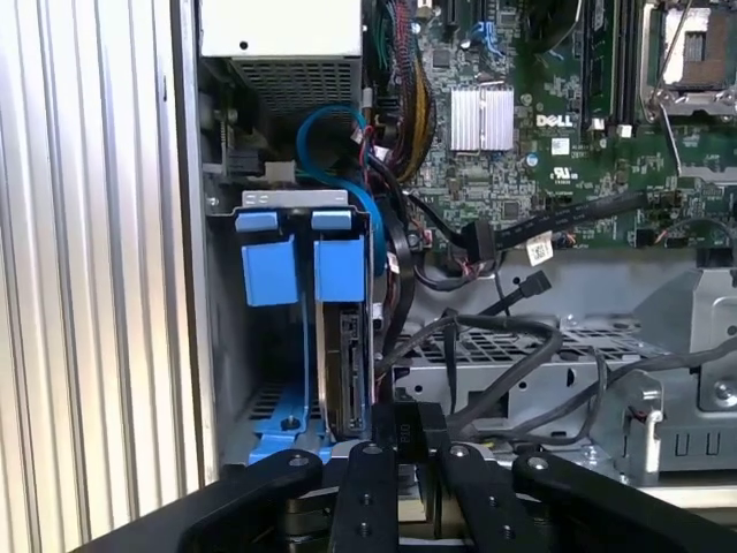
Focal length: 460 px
Prompt: how far away is the spot at pixel (271,265) from the green motherboard at (553,173)
(1) 44.1 centimetres
(2) 23.1 centimetres
(3) 12.1 centimetres
(4) 84.4 centimetres
Response: (2) 23.1 centimetres

Prompt: If you measured from the camera, would the green motherboard at (553,173) or the spot at pixel (660,368) be closer?
(1) the spot at pixel (660,368)
(2) the green motherboard at (553,173)
Response: (1) the spot at pixel (660,368)

Prompt: Is the spot at pixel (669,30) set back farther from the camera than the spot at pixel (390,39)?
(1) Yes
(2) No
Response: (1) Yes

Prompt: What depth would a depth sensor at the camera report for the spot at pixel (271,265)?
(1) 39.8 centimetres
(2) 19.1 centimetres
Response: (2) 19.1 centimetres

